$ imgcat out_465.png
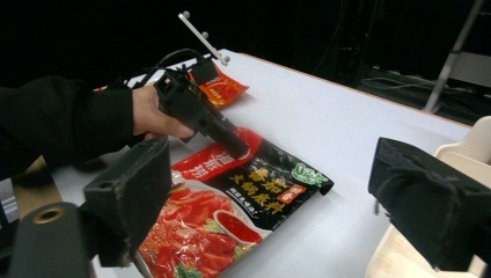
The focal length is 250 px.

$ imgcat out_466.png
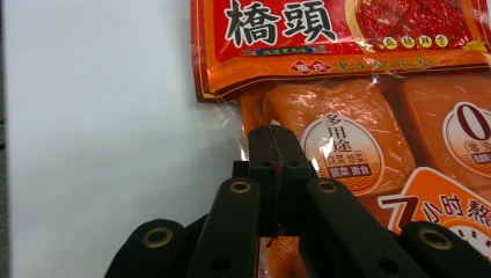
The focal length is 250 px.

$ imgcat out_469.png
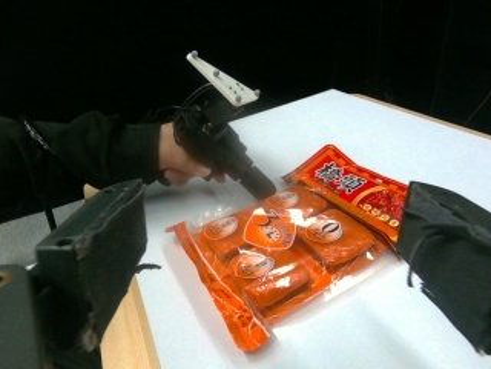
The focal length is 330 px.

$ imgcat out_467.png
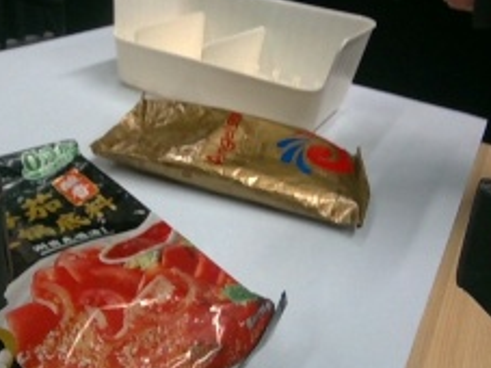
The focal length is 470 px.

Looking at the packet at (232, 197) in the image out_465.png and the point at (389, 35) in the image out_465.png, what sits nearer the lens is the packet at (232, 197) in the image out_465.png.
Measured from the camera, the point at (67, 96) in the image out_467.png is 43.7 centimetres away.
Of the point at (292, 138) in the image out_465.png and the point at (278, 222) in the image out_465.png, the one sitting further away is the point at (292, 138) in the image out_465.png.
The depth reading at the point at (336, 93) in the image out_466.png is 11.4 centimetres.
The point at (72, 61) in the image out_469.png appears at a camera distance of 100.1 centimetres.
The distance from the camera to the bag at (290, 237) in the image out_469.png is 33.3 centimetres.
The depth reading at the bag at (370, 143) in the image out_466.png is 10.6 centimetres.
